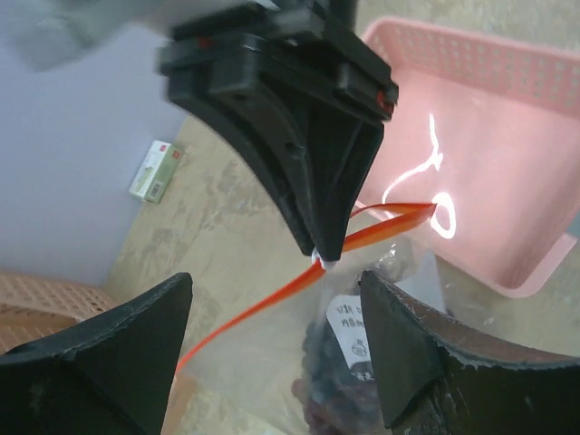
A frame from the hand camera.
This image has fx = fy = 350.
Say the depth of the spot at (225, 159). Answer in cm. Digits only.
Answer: 59.9
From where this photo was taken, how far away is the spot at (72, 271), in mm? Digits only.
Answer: 632
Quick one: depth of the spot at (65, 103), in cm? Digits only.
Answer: 54.8
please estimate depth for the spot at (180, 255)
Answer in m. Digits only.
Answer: 0.588
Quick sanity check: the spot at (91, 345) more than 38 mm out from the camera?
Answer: Yep
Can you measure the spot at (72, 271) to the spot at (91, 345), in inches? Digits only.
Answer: 26.2
